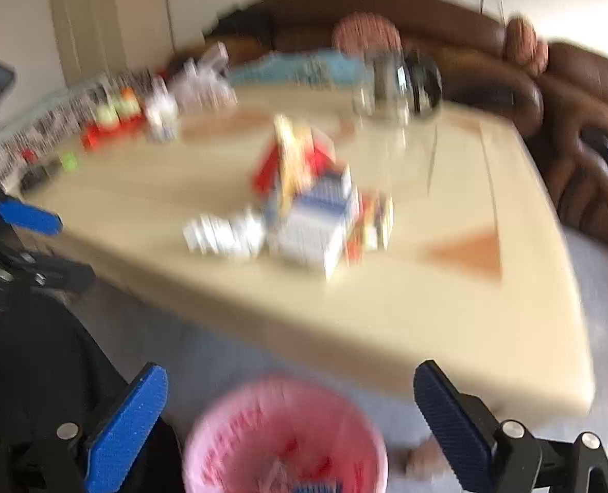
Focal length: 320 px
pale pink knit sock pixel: no pale pink knit sock in this image
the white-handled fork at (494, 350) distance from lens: not visible
